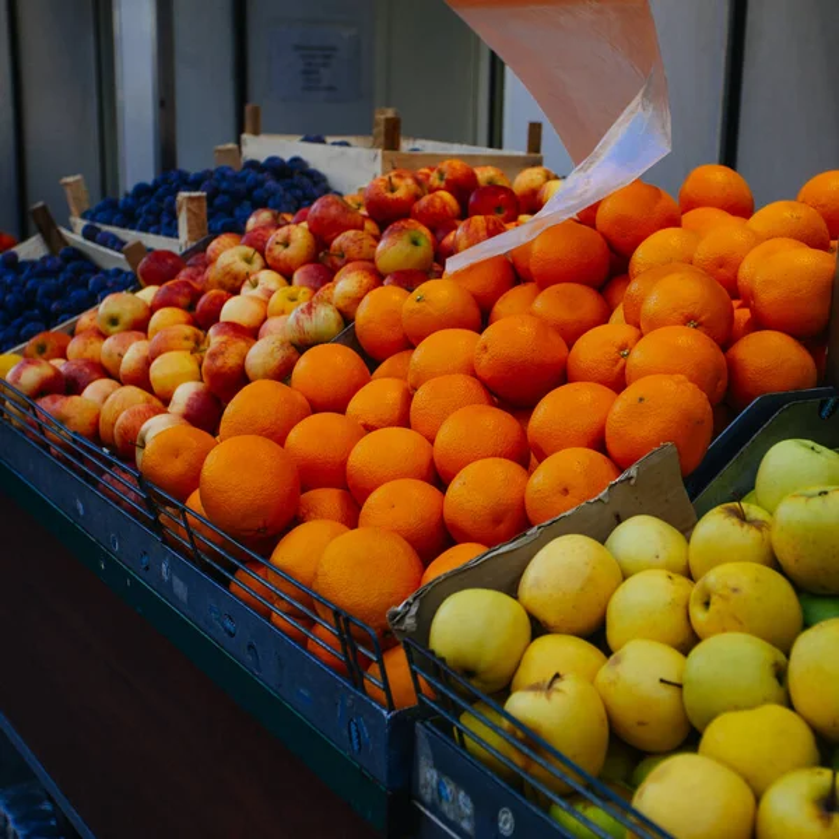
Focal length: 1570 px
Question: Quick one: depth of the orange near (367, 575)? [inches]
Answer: 44.8 inches.

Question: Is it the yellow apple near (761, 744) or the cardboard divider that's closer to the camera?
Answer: The yellow apple.

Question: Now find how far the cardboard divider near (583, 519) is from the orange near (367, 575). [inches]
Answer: 6.4 inches.

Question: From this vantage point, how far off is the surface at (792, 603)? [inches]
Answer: 39.6 inches.

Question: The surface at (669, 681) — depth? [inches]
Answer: 38.5 inches.

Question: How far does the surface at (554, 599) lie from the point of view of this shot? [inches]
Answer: 41.8 inches.

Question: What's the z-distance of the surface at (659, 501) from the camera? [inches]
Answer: 44.9 inches.

